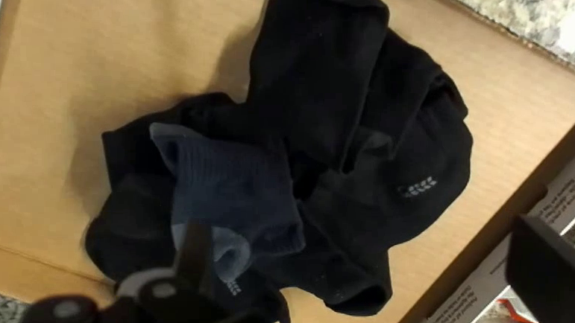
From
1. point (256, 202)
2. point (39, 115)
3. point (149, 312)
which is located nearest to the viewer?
point (149, 312)

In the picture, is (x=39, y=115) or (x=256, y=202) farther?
(x=39, y=115)

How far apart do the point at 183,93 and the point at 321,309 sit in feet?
0.736

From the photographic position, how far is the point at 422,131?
354mm

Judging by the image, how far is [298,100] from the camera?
0.335m

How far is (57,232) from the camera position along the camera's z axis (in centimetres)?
41.0

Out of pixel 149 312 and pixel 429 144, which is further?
pixel 429 144

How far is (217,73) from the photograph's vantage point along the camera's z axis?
358 millimetres

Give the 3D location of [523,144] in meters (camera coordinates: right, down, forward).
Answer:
(0.164, -0.012, 0.392)

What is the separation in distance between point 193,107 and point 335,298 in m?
0.162

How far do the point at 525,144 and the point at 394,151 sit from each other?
106 millimetres

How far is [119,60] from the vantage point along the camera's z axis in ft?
1.154

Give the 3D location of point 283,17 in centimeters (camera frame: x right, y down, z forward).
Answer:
(-0.3, -8.7, 33.5)

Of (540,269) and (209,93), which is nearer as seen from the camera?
(540,269)

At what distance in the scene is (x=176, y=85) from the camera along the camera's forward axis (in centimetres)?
36.1

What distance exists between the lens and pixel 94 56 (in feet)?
1.147

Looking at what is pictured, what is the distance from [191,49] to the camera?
1.147ft

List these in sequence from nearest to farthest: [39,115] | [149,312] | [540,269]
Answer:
[149,312]
[540,269]
[39,115]

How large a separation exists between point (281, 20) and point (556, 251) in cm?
23.7

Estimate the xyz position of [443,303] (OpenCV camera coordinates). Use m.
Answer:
(0.133, 0.122, 0.470)

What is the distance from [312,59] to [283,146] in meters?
0.054

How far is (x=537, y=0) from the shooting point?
0.346 meters

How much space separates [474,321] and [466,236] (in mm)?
73
